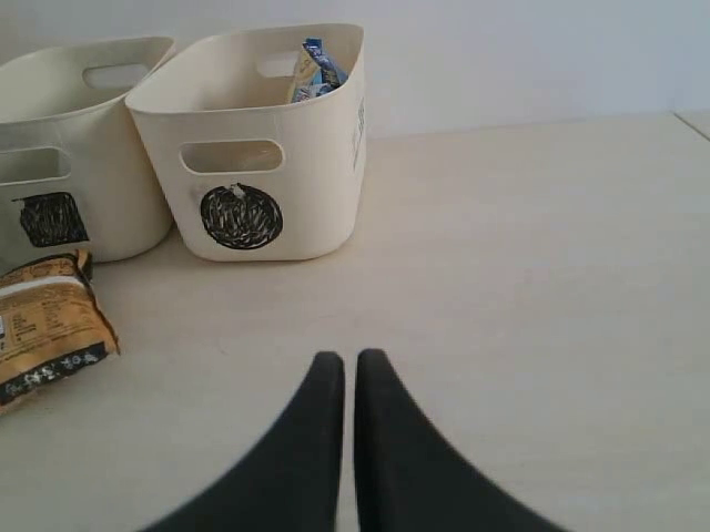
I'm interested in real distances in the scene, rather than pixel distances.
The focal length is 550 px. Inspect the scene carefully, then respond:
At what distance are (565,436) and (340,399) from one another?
0.258m

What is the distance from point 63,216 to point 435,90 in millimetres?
419

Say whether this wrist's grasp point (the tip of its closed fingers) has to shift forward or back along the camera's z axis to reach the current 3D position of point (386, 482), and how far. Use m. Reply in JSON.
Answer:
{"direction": "back", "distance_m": 0.050}

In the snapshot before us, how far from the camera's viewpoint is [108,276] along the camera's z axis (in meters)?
0.493

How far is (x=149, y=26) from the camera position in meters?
0.616

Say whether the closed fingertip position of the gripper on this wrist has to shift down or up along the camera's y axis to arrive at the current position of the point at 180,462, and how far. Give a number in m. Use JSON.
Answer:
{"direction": "down", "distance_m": 0.098}

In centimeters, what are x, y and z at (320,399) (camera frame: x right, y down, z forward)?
(-0.6, 2.7, 9.2)

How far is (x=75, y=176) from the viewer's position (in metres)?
0.450

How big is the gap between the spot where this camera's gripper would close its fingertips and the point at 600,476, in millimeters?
230

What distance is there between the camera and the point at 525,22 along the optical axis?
1.985ft

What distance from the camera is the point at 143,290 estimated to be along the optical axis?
469 mm

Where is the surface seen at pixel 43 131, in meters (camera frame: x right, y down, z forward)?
(-0.239, -0.084, 0.423)

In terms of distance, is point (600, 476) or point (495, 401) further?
point (495, 401)

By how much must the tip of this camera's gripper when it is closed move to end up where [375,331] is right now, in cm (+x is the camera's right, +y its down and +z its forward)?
(1.5, 3.4, 27.6)

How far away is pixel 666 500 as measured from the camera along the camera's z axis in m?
0.273

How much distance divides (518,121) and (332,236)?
0.331 metres

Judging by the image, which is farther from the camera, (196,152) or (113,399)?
(196,152)

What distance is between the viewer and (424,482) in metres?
0.070

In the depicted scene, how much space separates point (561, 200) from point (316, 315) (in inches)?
10.41

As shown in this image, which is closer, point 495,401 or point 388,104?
point 495,401

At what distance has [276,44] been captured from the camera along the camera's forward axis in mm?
600

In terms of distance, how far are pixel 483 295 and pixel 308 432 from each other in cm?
35.0

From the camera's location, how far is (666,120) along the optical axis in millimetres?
639

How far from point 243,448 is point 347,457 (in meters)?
0.240

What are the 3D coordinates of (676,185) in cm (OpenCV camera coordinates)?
(30.1, -5.2, 51.9)

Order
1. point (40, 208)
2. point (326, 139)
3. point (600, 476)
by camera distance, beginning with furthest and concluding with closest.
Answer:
point (40, 208)
point (326, 139)
point (600, 476)

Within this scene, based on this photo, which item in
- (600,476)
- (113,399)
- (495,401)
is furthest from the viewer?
(113,399)
